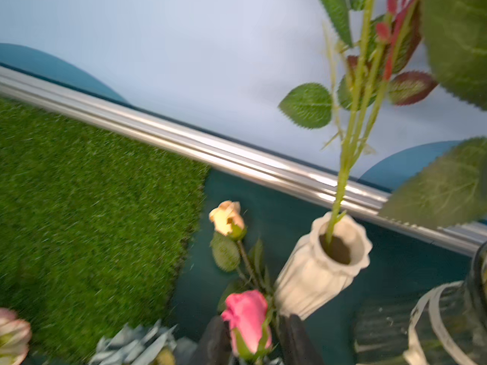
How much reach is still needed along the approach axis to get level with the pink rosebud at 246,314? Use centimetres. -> 12.0
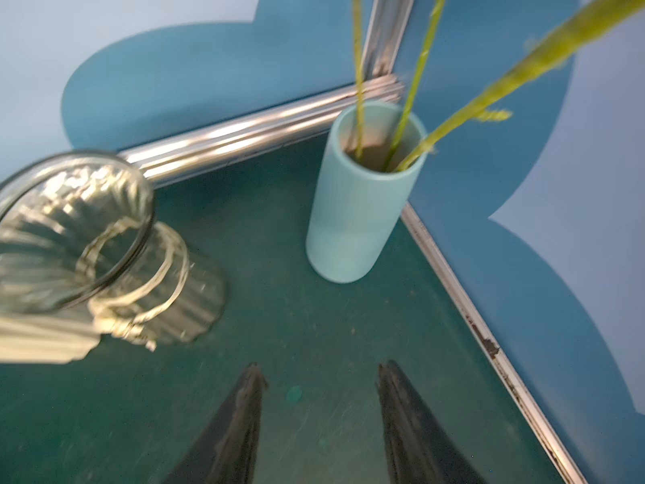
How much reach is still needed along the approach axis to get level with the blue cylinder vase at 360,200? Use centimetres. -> 13.1
